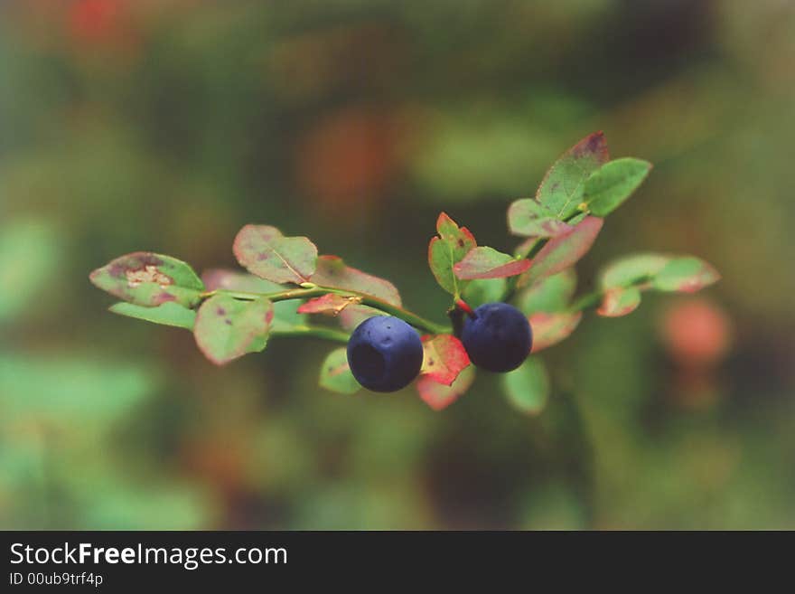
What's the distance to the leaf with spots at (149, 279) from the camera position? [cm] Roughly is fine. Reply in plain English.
It's 11 cm away.

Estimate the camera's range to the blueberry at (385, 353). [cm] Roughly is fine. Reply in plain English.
12 cm or so.

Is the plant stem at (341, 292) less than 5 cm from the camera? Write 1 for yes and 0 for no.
0

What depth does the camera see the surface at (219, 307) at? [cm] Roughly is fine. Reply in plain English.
The camera is 11 cm from the surface at (219, 307).

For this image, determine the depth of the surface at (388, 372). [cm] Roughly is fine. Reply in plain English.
Roughly 12 cm from the viewpoint.

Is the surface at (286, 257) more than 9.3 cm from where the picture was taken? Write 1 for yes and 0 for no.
1

